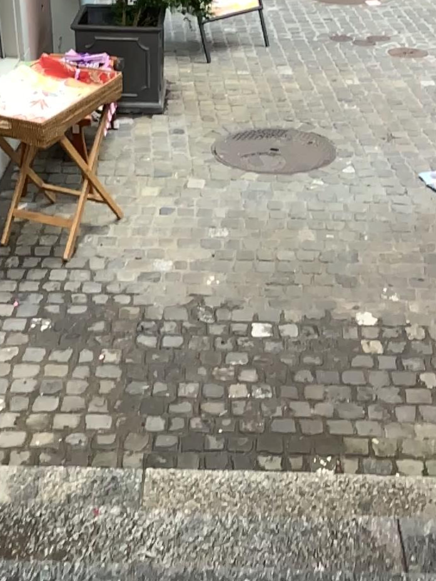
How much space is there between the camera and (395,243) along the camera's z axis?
15.6 ft

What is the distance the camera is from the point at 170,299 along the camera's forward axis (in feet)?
14.4

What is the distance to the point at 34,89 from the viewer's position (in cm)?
448

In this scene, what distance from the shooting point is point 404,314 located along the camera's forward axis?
4.30 m

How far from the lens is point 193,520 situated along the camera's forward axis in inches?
116

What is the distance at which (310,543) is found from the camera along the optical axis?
279 cm

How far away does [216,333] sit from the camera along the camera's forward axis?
4194 millimetres

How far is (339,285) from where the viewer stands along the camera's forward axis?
4481 millimetres

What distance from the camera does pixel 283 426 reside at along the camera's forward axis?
12.0ft
